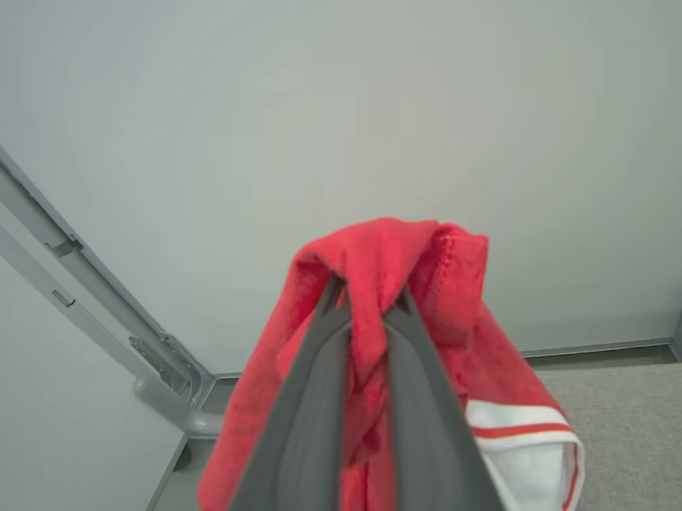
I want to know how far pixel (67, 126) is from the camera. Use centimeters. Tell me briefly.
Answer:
48.6 centimeters.
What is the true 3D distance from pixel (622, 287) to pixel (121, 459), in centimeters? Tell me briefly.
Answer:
Close to 88.4 centimeters.
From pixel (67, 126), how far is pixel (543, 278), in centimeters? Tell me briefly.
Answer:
Roughly 72.3 centimeters.
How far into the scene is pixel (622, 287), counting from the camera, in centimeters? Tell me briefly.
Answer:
48.1 centimeters.
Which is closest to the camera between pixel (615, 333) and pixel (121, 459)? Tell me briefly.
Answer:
Pixel (615, 333) is in front.
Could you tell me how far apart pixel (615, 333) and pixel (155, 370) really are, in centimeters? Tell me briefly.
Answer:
Somewhere around 86.3 centimeters.
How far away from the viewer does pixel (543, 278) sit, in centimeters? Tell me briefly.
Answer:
49.8 centimeters, roughly.
